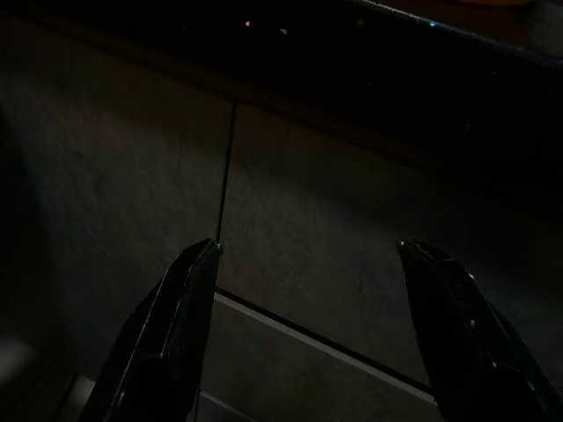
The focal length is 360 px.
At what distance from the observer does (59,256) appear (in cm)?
36.1

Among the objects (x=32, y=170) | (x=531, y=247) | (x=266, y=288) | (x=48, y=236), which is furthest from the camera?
(x=48, y=236)

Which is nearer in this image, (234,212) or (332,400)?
(234,212)

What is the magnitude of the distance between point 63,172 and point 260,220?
175mm

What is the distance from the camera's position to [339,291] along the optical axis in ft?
0.789

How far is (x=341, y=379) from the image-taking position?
0.291m

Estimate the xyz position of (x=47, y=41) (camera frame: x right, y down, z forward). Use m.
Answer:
(-0.150, -0.106, 0.223)

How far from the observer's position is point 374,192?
0.192m

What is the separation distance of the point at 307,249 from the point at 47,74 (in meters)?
0.209

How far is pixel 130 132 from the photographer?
23.7cm

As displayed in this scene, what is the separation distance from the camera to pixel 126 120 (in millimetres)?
233

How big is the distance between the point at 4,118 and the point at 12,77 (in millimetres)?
44

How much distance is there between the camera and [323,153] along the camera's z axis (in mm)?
192

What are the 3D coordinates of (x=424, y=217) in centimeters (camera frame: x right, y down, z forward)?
(7.3, 0.4, 18.9)

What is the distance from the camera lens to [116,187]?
27.2cm

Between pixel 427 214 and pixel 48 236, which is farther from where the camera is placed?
pixel 48 236

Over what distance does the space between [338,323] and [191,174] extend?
0.480 ft

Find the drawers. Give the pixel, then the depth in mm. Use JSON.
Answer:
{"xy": [290, 229], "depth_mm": 228}
